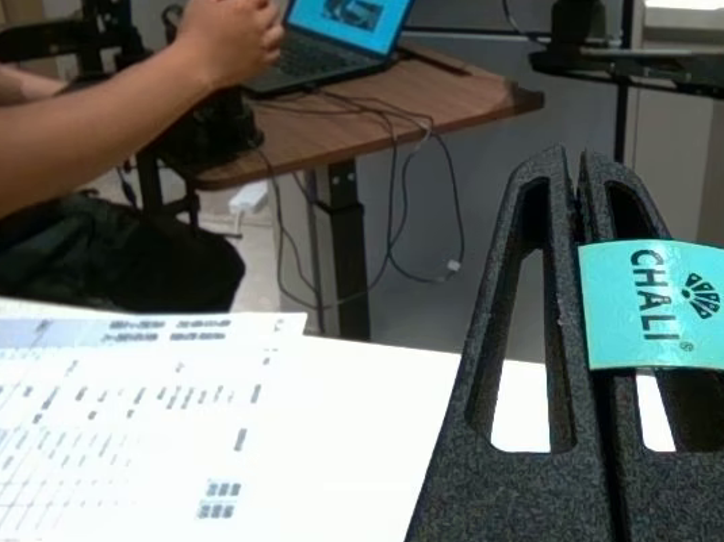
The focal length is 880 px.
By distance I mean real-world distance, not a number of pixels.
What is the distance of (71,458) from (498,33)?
1.276 m

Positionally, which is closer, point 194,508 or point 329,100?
point 194,508

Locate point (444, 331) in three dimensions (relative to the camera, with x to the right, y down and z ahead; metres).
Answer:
(0.194, 0.136, 2.001)

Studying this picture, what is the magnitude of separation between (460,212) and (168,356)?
132.6cm

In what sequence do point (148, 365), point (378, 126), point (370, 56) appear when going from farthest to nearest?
point (370, 56) > point (378, 126) > point (148, 365)

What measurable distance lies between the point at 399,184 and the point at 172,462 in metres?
1.387

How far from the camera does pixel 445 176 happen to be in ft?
6.028

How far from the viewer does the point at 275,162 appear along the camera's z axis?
1.061 metres

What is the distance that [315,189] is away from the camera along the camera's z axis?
151.4 cm

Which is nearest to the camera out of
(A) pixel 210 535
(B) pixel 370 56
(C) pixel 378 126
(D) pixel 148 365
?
(A) pixel 210 535

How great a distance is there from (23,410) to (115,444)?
0.073 m

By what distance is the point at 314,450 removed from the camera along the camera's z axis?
0.510 metres

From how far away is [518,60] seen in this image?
161.1cm

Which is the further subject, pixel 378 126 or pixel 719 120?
pixel 719 120

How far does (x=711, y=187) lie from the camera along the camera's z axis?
1674mm

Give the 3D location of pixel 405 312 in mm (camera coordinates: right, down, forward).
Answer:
(107, 94, 2029)

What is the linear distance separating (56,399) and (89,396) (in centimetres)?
1.9

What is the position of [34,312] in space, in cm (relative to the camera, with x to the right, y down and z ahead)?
(-22.8, 2.8, 66.9)

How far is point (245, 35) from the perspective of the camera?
93.5cm

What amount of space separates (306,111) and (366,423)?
750 mm

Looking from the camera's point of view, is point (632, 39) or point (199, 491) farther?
point (632, 39)

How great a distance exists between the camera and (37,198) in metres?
0.891

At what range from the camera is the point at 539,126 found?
5.631 feet
